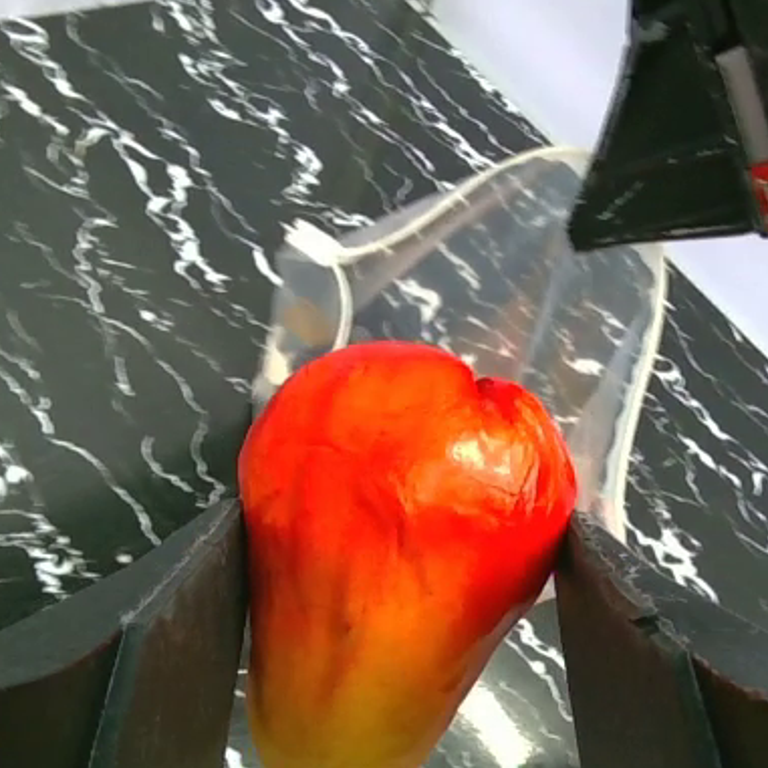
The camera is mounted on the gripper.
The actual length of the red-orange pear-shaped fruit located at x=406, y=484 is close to 7.3 centimeters.
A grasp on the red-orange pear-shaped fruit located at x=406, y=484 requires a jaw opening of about 5.1 centimeters.
